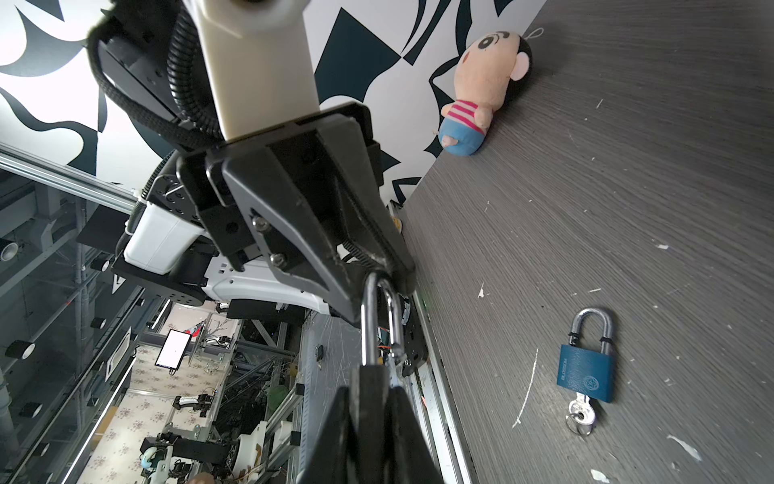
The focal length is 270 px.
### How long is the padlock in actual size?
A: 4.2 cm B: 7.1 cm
B

